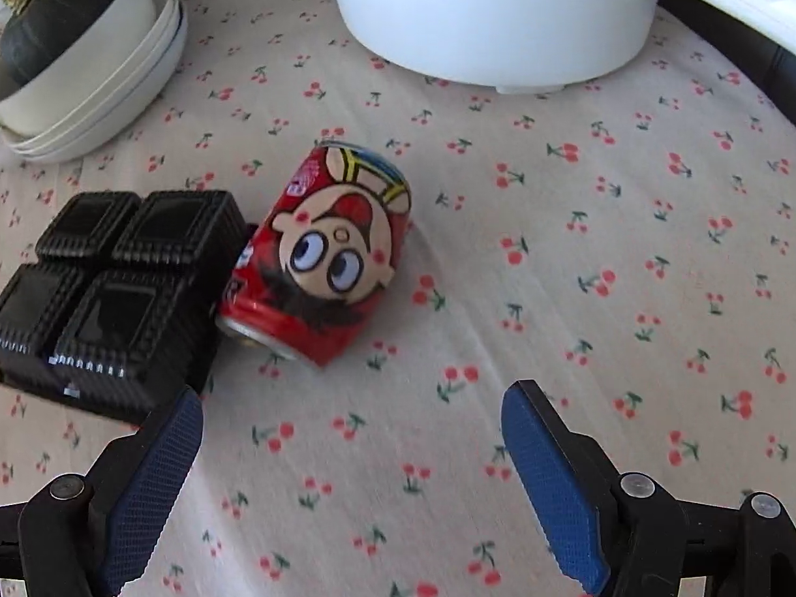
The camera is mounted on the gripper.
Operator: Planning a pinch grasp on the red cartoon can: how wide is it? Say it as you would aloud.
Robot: five centimetres
